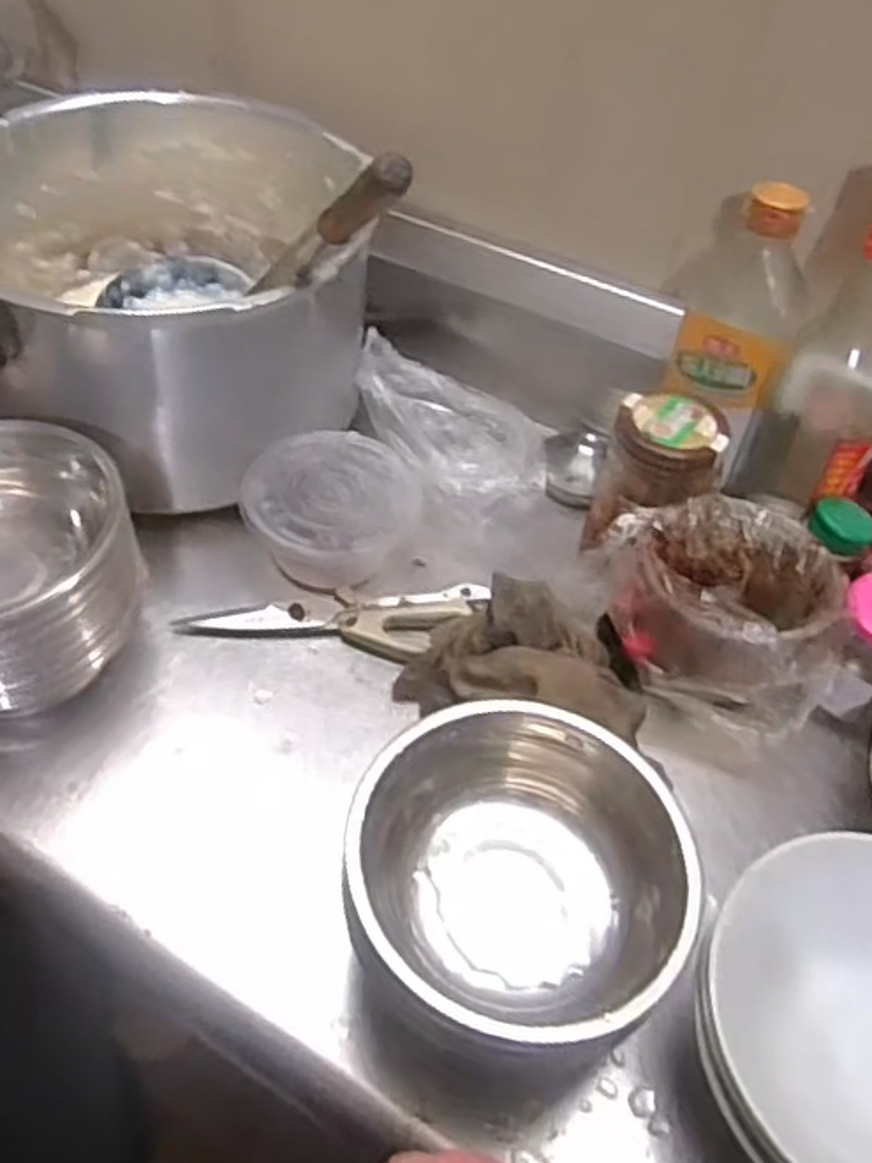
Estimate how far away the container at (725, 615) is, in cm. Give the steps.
Endpoints: (608, 612), (845, 612)
Physical size ~ 14.3 cm
Apparent size = 845 - 608 = 237 px
Focal length ~ 1000 px
Depth = focal length * physical size / apparent size = 1000 * 14.3 / 237 = 60.3 cm
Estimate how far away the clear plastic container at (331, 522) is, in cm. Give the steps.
Endpoints: (239, 507), (422, 507)
Physical size ~ 12.2 cm
Apparent size = 422 - 239 = 183 px
Depth = focal length * physical size / apparent size = 1000 * 12.2 / 183 = 66.7 cm
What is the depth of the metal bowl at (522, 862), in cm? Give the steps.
Endpoints: (522, 701), (522, 1073)
Physical size ~ 17.3 cm
Apparent size = 1073 - 701 = 372 px
Depth = focal length * physical size / apparent size = 1000 * 17.3 / 372 = 46.5 cm
